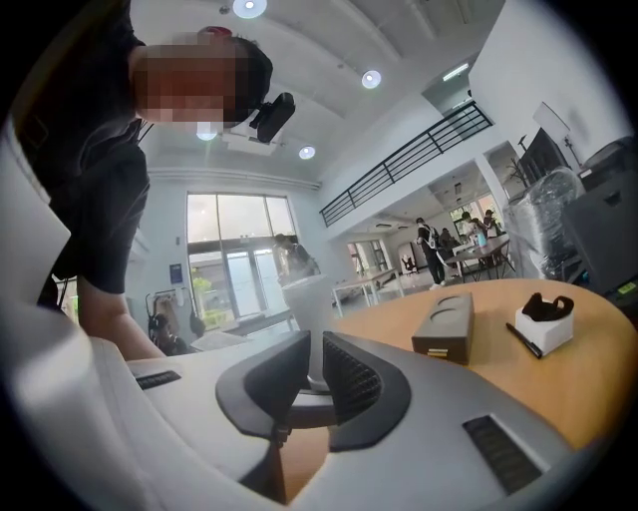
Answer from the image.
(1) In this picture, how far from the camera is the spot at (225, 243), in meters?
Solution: 4.65 m
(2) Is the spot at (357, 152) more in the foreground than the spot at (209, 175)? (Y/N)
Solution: N
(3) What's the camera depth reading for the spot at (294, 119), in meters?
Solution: 4.24 m
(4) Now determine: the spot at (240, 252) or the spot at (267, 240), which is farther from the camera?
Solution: the spot at (267, 240)
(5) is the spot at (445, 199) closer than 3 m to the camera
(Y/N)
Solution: N
